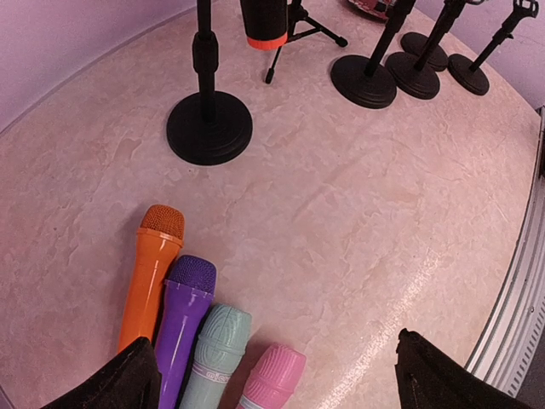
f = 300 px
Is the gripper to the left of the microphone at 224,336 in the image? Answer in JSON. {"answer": false}
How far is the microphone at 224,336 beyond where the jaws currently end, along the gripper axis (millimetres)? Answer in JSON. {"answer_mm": 106}
